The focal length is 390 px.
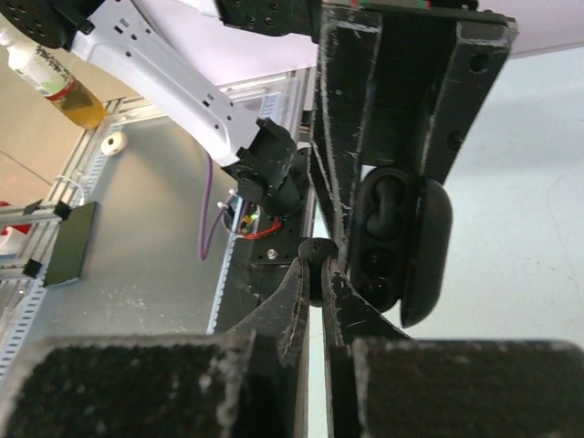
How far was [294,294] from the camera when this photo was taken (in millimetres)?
104

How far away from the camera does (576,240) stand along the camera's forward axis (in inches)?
16.57

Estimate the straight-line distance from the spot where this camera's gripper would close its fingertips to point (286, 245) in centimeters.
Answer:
40.4

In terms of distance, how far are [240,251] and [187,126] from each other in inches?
8.12

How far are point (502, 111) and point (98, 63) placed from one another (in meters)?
0.52

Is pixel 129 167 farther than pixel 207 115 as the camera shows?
Yes

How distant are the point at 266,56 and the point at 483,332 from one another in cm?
60.3

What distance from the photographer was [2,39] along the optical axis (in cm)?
76.6

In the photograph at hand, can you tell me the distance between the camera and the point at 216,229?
24.49 inches

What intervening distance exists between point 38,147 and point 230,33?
1197 mm

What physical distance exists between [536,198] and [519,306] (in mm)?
142

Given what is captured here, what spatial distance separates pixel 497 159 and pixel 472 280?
18.0cm

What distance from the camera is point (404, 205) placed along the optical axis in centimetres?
16.3

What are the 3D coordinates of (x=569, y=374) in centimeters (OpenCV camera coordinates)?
(2.3, 1.3, 3.0)

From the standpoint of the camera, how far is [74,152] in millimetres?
889

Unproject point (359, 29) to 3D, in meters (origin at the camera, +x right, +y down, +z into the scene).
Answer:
(0.025, -0.069, 0.141)

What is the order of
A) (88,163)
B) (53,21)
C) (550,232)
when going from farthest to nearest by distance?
(88,163) → (550,232) → (53,21)

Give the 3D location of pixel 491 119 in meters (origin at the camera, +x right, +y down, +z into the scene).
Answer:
(0.288, -0.143, 0.546)

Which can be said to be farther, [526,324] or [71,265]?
[71,265]

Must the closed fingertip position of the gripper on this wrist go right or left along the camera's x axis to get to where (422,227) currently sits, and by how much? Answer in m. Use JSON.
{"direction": "right", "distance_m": 0.041}

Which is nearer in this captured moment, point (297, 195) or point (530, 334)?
point (530, 334)

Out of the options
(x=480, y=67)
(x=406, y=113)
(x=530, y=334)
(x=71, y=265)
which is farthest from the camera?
(x=71, y=265)

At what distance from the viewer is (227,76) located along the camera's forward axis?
0.80 metres

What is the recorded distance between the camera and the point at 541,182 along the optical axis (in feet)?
1.54

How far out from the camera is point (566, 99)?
1.697 feet

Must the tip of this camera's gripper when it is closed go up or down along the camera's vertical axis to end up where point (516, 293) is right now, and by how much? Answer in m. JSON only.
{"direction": "down", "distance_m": 0.065}

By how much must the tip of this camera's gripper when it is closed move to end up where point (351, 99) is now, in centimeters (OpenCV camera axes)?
(1.5, -6.7, 1.0)
